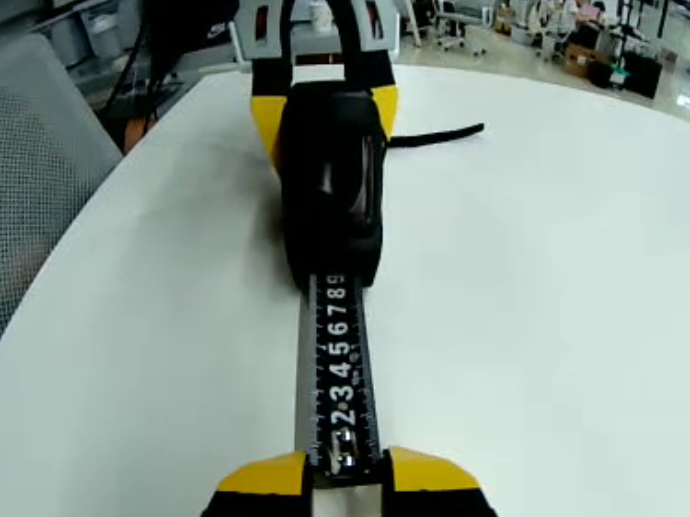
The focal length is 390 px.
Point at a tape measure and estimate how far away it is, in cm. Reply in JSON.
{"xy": [343, 422], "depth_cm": 12.0}
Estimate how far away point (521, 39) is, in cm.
415.3
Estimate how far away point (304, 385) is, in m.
0.154
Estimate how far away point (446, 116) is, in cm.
36.0
